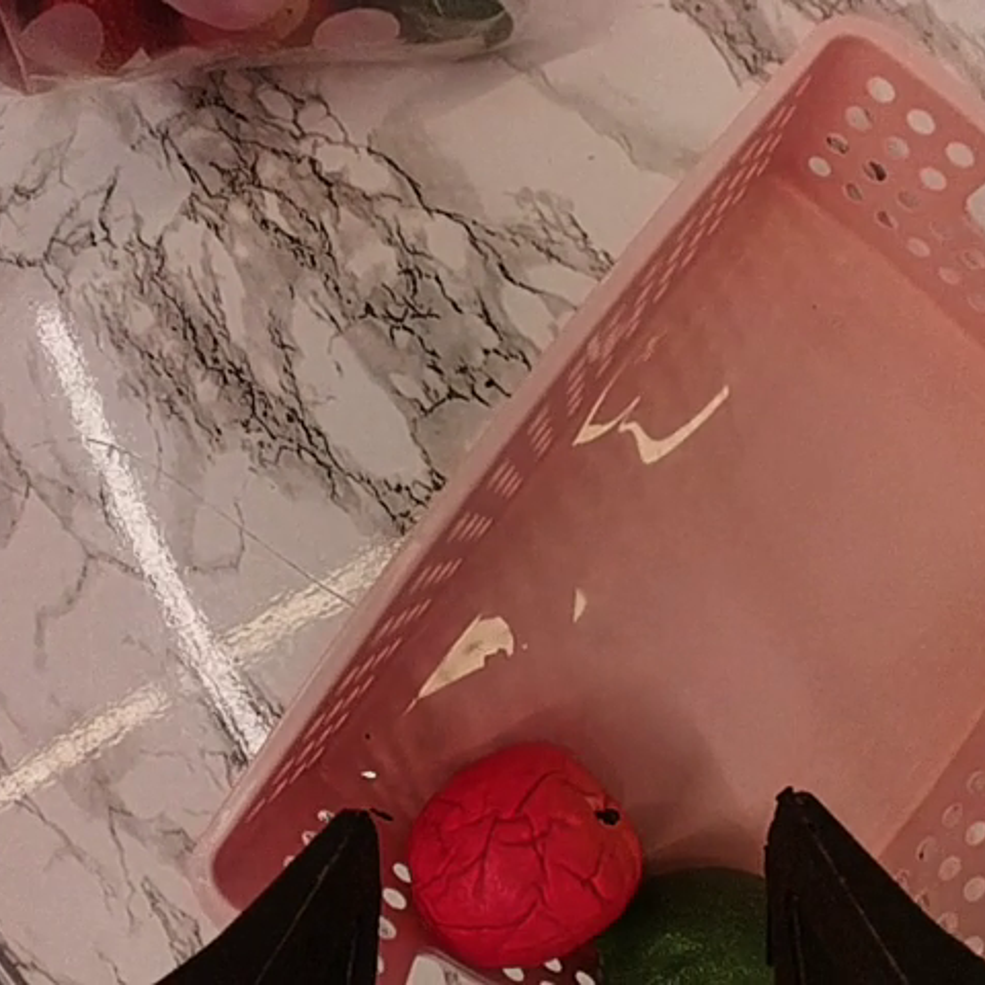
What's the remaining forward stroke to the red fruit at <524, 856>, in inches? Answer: 1.7 inches
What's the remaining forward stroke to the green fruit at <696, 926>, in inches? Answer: 1.6 inches
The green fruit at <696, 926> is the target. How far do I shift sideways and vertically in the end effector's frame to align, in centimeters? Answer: right: 3.9 centimeters; down: 10.6 centimeters
